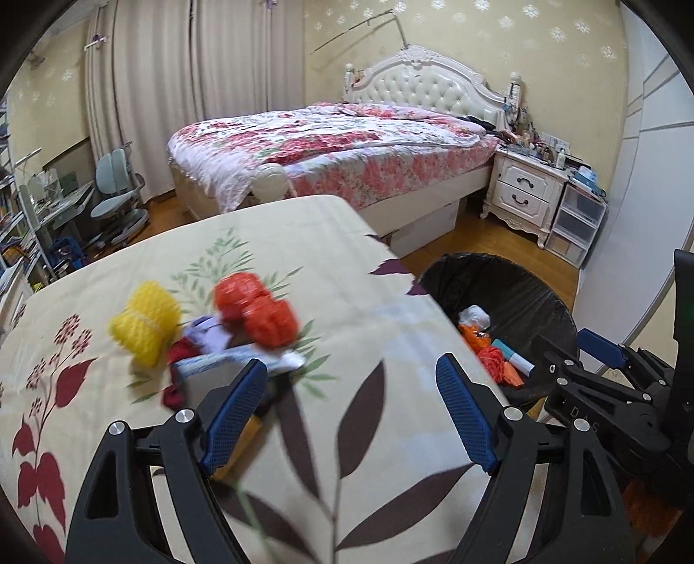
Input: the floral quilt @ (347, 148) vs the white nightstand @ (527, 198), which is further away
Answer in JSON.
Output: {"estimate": "white nightstand"}
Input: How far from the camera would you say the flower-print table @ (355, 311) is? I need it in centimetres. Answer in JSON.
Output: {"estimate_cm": 23.6}
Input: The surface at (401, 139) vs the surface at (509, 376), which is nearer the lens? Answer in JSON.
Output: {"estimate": "surface at (509, 376)"}
